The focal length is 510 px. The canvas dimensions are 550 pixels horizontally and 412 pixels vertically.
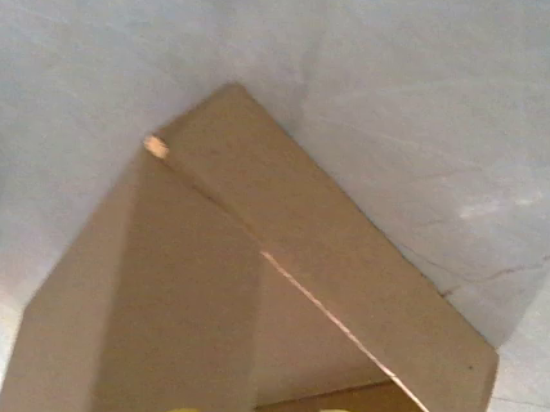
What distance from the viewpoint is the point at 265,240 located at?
14.5 cm

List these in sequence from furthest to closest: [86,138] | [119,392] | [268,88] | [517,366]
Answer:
[86,138], [517,366], [268,88], [119,392]

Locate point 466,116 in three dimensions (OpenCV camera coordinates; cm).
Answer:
(5.2, -2.4, 14.1)

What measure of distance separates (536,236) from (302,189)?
71 mm

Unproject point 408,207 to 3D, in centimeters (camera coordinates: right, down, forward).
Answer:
(4.3, 0.1, 16.8)

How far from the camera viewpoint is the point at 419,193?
16.2 cm

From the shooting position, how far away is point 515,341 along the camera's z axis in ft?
0.594

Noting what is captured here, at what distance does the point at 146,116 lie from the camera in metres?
0.197

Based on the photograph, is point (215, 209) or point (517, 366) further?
point (517, 366)

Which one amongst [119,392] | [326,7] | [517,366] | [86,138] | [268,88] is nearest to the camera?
[119,392]

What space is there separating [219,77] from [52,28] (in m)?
0.073

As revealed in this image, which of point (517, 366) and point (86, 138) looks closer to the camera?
point (517, 366)

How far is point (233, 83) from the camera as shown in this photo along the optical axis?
16.8 centimetres

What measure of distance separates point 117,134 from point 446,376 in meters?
0.157

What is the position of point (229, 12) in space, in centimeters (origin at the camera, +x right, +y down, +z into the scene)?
(-1.4, -5.7, 15.4)

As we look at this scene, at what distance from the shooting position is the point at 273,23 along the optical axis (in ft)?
0.494

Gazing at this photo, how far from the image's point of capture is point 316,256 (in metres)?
0.155

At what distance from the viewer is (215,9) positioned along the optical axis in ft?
0.511

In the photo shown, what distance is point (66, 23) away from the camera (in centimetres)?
18.7

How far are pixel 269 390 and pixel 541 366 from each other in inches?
5.81

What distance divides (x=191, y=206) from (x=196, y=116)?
0.027 metres

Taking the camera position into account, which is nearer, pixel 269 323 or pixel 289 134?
pixel 289 134
